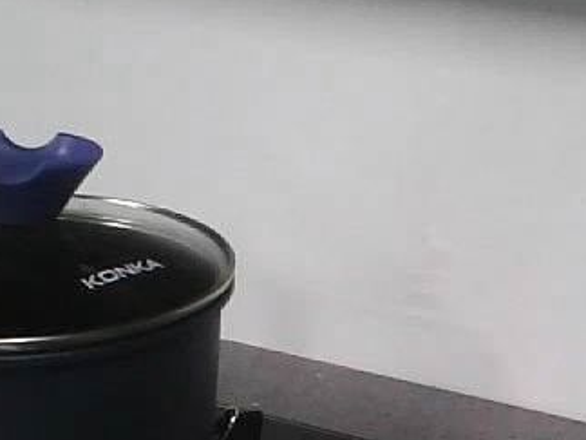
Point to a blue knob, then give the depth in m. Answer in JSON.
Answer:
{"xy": [18, 169], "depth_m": 0.358}

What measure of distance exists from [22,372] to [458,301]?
1.168ft

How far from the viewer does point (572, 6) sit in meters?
0.519

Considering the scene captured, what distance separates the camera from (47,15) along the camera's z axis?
2.166ft

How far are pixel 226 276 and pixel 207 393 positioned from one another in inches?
1.97

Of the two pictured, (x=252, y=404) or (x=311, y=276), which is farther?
(x=311, y=276)

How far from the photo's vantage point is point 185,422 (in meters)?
0.360

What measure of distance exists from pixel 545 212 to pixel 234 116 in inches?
8.72

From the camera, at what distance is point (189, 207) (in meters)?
0.658

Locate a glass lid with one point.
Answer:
(15, 268)

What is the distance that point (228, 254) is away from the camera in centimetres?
39.6

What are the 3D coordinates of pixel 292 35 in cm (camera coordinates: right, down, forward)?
(0.0, -12.0, 59.3)

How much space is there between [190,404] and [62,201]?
9.6 cm

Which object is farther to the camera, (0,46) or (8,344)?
(0,46)

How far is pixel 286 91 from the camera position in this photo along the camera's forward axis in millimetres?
605

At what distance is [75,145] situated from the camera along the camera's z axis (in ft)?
1.193

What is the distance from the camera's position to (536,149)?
547 millimetres

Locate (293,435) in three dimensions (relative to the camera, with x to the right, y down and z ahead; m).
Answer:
(0.000, 0.130, 0.534)

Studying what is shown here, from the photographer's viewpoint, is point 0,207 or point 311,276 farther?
point 311,276
